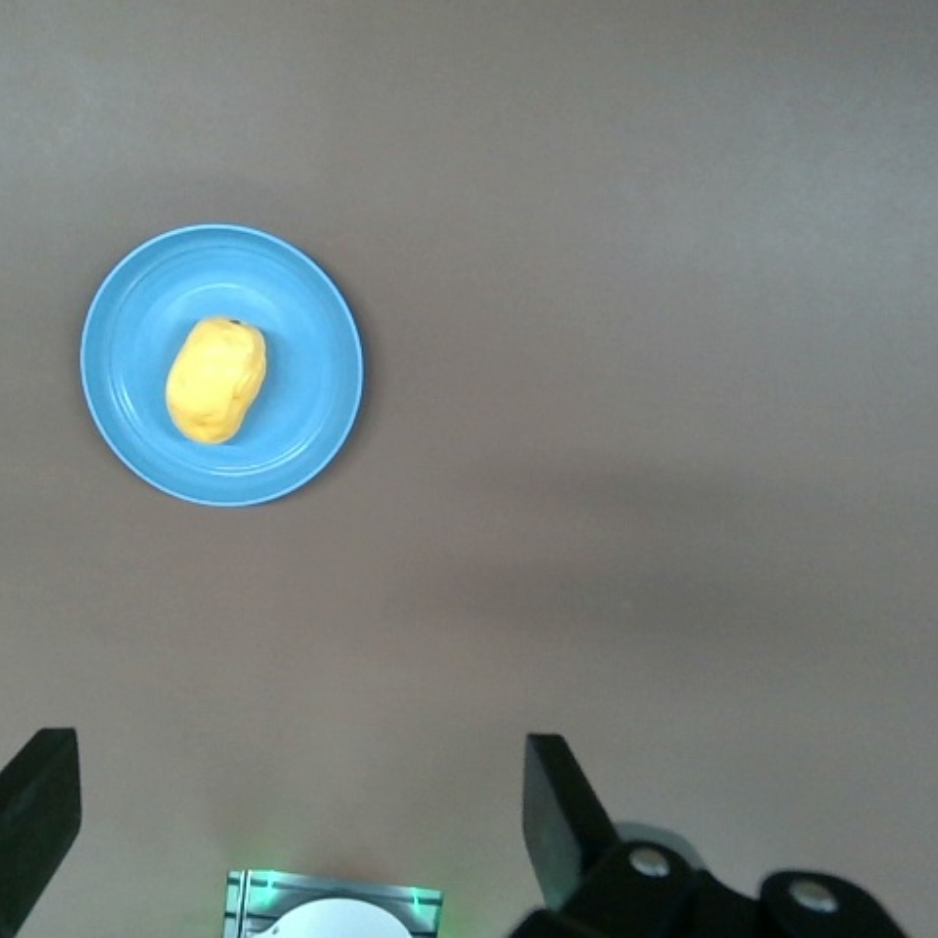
### If a hand at the photo's centre reaches for the potato, does it go left or right? Return JSON.
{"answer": "left"}

### Which side edge of the image, left or right, would the potato reach if pushed sideways along the longest route out? Return JSON.
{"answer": "right"}

